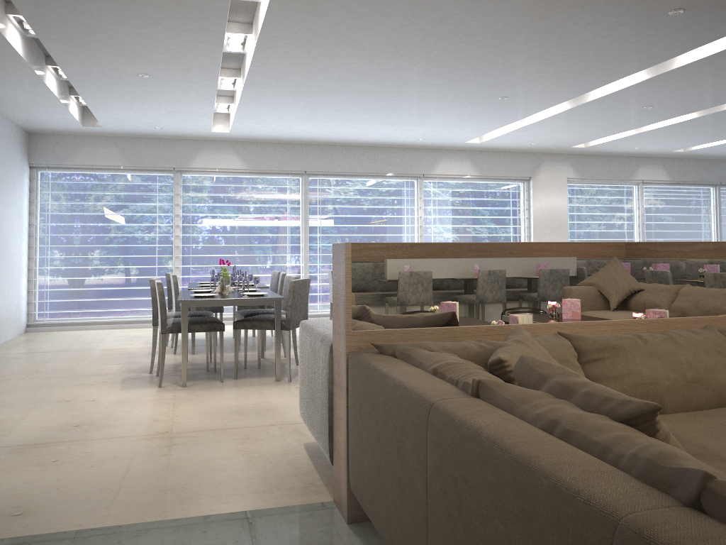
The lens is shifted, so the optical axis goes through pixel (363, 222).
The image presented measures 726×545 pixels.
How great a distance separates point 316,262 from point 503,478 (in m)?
7.93

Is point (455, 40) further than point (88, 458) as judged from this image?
Yes

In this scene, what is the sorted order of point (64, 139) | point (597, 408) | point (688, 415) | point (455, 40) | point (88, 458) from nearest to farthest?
point (597, 408) → point (688, 415) → point (88, 458) → point (455, 40) → point (64, 139)

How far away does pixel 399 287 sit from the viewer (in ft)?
7.68

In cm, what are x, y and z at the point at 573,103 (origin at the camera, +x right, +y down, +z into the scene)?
(226, -128, 671)

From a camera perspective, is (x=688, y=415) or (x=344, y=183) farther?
(x=344, y=183)

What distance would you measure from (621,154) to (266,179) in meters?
5.66

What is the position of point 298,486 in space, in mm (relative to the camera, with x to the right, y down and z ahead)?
(-270, 1096, 2611)

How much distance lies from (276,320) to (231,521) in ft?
8.19

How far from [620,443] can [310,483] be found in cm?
185

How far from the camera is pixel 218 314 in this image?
28.1 ft

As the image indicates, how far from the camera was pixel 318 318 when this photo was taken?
8.78 m

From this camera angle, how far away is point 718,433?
196 cm

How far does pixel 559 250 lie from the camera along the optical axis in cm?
252

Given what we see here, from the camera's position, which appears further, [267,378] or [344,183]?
[344,183]

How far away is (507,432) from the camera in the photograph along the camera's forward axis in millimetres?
1205

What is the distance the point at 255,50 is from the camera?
475 centimetres

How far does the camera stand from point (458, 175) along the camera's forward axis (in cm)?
948

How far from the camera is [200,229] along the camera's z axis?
338 inches

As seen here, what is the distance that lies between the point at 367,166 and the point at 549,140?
8.42 ft

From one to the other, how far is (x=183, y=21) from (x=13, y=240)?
4519mm

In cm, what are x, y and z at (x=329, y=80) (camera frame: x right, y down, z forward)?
(-30, -127, 560)

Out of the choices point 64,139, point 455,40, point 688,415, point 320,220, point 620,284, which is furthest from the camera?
point 320,220
